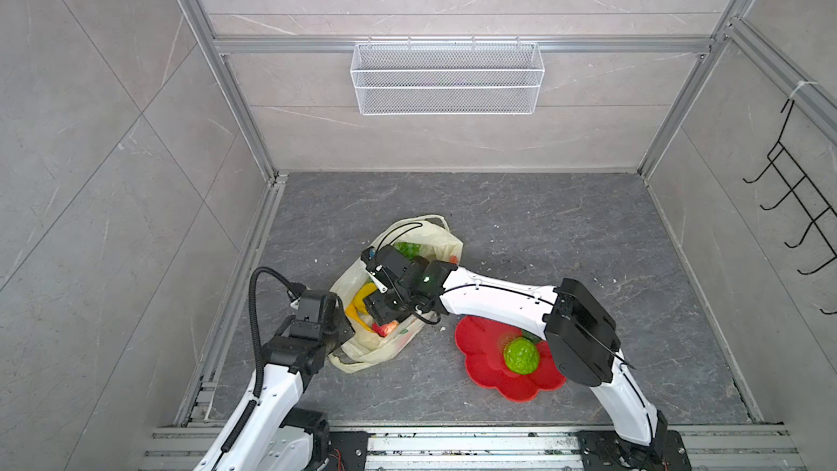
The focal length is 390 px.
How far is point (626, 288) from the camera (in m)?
0.979
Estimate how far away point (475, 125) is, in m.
1.141
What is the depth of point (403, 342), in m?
0.838
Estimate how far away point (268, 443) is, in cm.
50.6
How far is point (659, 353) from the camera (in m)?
0.880
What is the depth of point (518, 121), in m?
1.121
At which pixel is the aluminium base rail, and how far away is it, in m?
(389, 466), 0.741 m
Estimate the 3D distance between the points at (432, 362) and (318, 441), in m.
0.281
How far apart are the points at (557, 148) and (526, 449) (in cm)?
81.3
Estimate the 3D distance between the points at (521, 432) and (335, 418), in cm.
37.5
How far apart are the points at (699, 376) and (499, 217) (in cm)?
58.4
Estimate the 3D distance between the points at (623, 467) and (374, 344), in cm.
53.0
